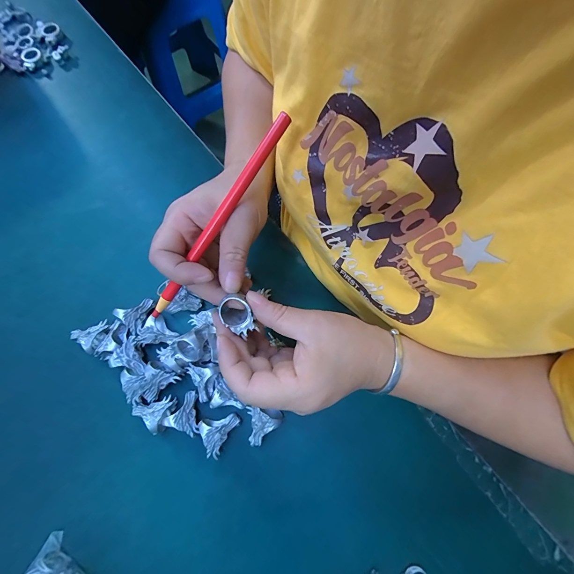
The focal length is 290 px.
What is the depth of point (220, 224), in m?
0.20
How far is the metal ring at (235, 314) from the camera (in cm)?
20.4
